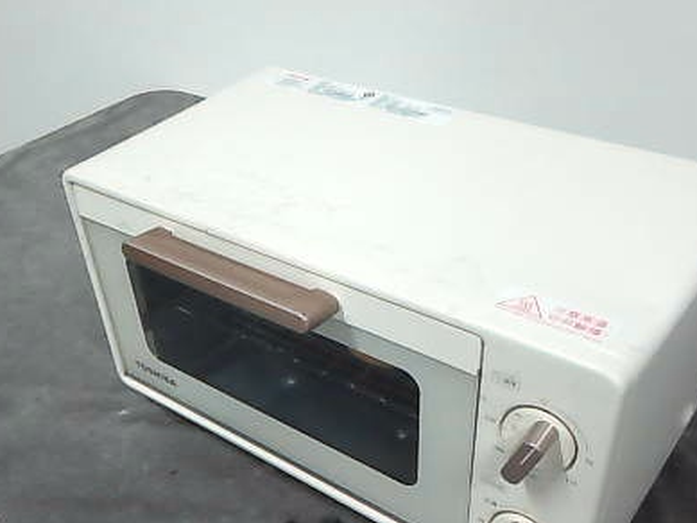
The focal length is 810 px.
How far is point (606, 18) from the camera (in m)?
0.73
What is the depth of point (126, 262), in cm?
53.5
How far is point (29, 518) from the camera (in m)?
0.55
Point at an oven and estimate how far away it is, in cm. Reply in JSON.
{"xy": [420, 321], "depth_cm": 38.5}
